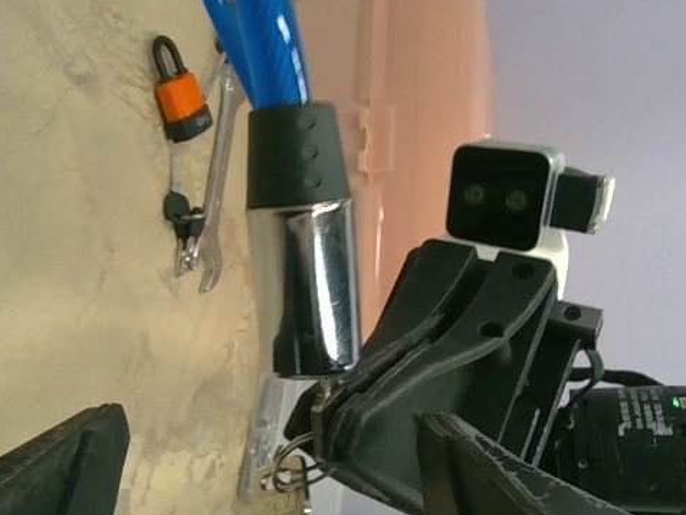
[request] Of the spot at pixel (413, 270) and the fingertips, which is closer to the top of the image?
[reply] The spot at pixel (413, 270)
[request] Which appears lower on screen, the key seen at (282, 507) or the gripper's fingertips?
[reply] The key seen at (282, 507)
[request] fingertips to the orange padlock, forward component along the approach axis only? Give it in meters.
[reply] 0.342 m
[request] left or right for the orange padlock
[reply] Left
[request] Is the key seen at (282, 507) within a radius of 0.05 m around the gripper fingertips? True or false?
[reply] True
